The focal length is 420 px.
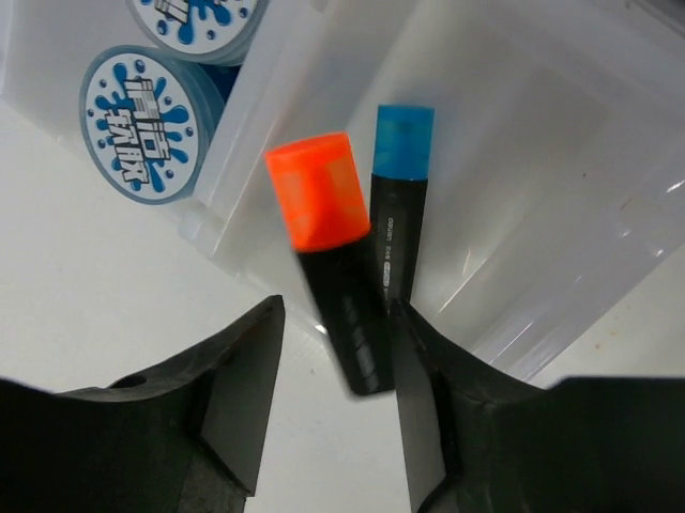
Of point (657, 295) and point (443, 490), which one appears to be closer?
point (443, 490)

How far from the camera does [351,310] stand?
0.480 feet

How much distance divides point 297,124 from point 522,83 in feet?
0.335

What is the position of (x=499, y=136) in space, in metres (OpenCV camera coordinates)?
(0.068, -0.054, 0.193)

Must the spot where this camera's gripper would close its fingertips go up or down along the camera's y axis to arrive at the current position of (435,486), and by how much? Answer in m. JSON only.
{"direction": "down", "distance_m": 0.021}

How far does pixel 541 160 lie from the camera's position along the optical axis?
190 millimetres

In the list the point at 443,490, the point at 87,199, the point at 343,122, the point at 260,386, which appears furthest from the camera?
the point at 87,199

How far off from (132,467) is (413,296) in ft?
0.620

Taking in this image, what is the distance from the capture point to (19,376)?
15.89 inches

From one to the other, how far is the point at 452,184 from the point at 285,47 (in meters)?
0.106

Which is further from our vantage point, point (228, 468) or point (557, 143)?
point (557, 143)

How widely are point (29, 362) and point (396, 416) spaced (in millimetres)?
354

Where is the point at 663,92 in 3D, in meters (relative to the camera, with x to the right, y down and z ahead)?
(0.086, -0.045, 0.115)

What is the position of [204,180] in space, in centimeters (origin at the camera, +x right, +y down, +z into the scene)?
(-5.7, -2.9, 16.3)

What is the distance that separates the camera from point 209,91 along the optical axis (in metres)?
0.165

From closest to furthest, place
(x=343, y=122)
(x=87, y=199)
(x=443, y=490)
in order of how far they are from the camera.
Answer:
(x=443, y=490) < (x=343, y=122) < (x=87, y=199)

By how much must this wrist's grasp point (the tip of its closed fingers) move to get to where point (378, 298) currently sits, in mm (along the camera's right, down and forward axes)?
(15, -3, 2)

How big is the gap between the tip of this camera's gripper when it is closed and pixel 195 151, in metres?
0.084

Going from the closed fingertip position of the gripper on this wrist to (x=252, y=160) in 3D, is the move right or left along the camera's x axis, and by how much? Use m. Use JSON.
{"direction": "left", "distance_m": 0.030}

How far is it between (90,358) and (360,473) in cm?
24.7

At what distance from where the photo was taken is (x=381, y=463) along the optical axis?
0.283m

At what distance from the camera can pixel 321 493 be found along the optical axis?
12.33 inches

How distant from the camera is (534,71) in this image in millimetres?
179

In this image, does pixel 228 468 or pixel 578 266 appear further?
pixel 578 266

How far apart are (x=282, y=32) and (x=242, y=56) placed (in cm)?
2.8

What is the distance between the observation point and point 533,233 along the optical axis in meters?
0.201

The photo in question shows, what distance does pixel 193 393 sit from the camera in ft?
0.234
